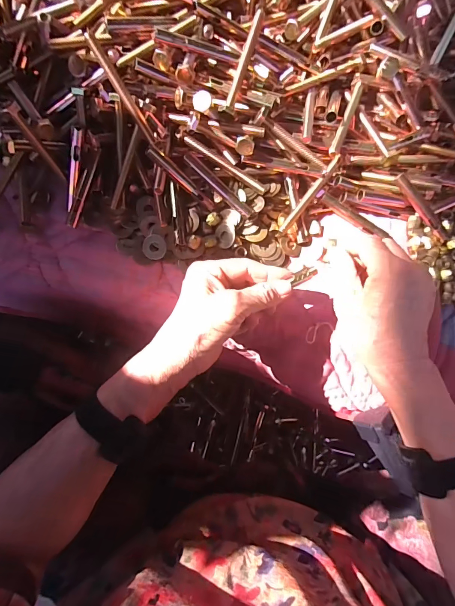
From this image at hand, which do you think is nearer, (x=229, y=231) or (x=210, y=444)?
(x=229, y=231)

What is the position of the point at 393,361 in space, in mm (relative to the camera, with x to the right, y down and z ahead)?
(124, 44, 253)

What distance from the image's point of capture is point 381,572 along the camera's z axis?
1.079 ft

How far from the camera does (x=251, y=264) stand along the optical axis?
0.969ft

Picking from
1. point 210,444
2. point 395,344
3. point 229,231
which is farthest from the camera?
point 210,444

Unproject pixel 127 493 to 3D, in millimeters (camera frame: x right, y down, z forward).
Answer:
(-95, 180, 320)

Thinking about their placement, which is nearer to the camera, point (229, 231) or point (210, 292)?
point (210, 292)

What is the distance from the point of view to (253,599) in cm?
25.4

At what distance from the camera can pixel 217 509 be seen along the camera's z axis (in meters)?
0.348

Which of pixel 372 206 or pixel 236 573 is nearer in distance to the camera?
pixel 236 573

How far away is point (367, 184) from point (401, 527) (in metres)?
0.375

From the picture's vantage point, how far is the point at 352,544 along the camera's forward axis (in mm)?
342

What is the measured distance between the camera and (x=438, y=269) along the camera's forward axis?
1.141 ft

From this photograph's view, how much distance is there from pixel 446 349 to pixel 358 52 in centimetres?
32.7

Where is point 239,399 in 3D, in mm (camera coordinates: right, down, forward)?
(22, 176, 620)

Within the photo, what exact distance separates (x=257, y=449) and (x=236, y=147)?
0.517m

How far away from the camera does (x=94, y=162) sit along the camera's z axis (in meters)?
0.337

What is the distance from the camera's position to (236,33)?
371mm

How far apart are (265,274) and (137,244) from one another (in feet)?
0.473

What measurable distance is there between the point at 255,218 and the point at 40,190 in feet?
0.753

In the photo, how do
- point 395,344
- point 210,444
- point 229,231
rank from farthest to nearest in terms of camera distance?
point 210,444 → point 229,231 → point 395,344

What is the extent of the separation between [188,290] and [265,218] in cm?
13.8

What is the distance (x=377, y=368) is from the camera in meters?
0.260
